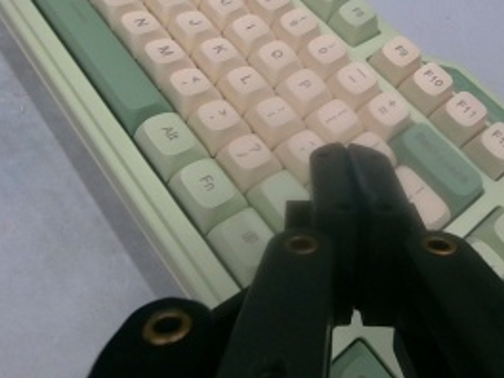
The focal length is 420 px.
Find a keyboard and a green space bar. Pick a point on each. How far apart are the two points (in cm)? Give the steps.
Keyboard: pixel (216, 58), depth: about 16.5 cm
Green space bar: pixel (130, 92), depth: about 14.9 cm
Difference in the image plane: about 3.2 cm
Depth difference = 16.5 - 14.9 = 1.6 cm
Total distance = sqrt(difference in the image plane^2 + depth difference^2) = sqrt(3.2^2 + 1.6^2) = 3.6 cm
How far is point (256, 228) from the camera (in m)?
0.131
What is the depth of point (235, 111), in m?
0.153
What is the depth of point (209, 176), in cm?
13.7
